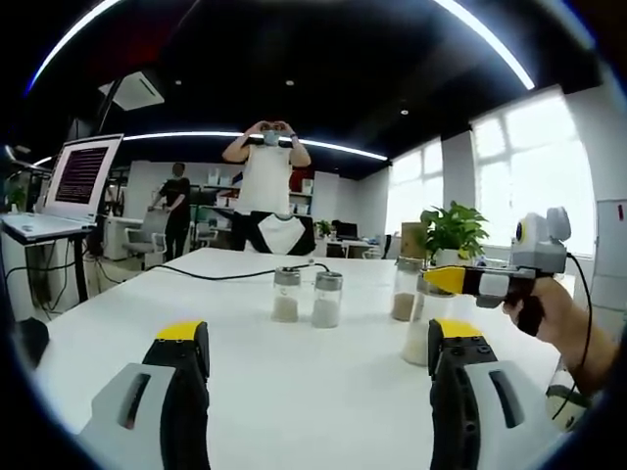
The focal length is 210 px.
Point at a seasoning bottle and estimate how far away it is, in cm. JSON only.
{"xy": [325, 317], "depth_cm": 31.6}
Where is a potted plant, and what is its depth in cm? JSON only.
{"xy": [456, 232], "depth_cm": 79.4}
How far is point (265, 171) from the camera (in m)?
1.477
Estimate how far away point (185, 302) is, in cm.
31.5
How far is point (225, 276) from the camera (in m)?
0.548
